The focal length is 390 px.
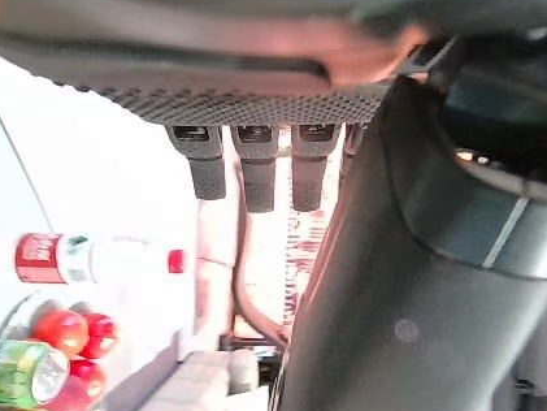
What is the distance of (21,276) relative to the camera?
446 mm

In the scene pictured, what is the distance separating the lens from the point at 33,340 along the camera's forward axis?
472mm

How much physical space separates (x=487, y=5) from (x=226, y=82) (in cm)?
3.7

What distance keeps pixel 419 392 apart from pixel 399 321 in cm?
1.6

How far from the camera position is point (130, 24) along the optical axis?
0.052 metres

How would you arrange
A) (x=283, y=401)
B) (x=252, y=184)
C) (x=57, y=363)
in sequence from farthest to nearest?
(x=57, y=363)
(x=252, y=184)
(x=283, y=401)

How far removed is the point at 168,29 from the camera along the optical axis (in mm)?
52

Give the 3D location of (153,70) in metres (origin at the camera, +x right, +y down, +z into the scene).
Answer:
(-0.018, -0.020, 0.061)

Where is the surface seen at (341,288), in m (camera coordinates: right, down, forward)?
(0.011, 0.013, 0.062)

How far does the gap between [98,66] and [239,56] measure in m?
0.022

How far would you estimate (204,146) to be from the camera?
0.444ft

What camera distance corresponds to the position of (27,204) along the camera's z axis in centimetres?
49.3

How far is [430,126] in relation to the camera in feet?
0.169

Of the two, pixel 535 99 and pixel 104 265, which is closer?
pixel 535 99

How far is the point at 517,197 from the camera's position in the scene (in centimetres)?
4.6

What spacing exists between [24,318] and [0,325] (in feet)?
0.115

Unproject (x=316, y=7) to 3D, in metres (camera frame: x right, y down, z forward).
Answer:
(0.005, -0.024, 0.049)

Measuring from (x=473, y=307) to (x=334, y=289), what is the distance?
21 mm

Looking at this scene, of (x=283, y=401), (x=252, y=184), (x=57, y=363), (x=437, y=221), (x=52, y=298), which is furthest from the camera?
(x=52, y=298)

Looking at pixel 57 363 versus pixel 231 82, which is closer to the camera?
pixel 231 82

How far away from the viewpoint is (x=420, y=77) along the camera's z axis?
0.060 meters

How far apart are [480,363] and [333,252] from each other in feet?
0.093

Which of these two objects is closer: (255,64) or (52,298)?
(255,64)
